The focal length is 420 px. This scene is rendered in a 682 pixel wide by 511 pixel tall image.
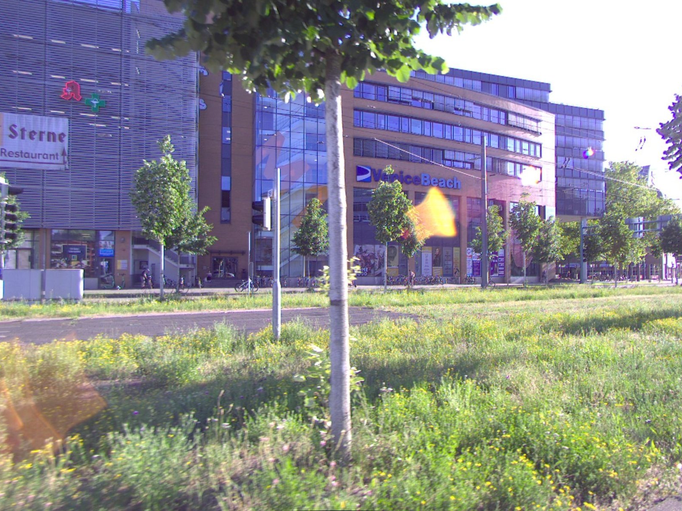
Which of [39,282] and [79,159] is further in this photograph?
[79,159]

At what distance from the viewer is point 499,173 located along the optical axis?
55.0m

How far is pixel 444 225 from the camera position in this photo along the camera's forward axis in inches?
2007

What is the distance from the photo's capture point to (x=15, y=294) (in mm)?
15027

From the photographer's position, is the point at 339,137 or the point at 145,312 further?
the point at 145,312

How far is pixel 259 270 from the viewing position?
39671 millimetres

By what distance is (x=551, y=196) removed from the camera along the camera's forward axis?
60.8 metres

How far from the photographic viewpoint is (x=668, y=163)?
9886mm

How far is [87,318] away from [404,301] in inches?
481

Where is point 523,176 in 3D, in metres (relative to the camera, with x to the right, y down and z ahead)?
(24.87, -10.34, 57.37)

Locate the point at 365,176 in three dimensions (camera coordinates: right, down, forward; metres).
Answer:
(2.73, -8.43, 46.58)

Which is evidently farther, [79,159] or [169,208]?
[79,159]

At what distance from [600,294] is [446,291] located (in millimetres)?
9058

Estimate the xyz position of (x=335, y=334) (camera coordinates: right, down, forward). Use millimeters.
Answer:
(-106, 1523, 8462)

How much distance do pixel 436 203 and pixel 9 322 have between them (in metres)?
53.9

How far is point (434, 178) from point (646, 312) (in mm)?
38978

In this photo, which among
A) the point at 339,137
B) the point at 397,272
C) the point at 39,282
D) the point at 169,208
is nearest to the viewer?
the point at 339,137

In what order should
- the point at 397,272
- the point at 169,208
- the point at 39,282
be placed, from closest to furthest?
the point at 39,282 → the point at 169,208 → the point at 397,272

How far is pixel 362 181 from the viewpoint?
46.7 metres

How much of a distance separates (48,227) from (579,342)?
124 ft

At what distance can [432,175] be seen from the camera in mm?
49873

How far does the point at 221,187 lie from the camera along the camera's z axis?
42.3 meters

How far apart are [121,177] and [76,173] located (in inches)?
129
